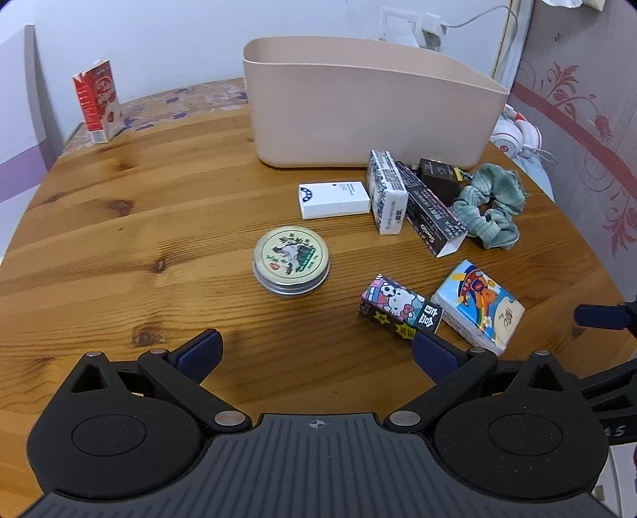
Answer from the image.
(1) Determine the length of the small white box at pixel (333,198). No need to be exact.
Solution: 61 millimeters.
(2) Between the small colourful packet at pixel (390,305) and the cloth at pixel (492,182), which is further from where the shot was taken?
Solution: The cloth.
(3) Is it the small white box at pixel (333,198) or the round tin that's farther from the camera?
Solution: The small white box.
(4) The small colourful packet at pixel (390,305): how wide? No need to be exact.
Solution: 29 millimeters.
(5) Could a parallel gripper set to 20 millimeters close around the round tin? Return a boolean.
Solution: False
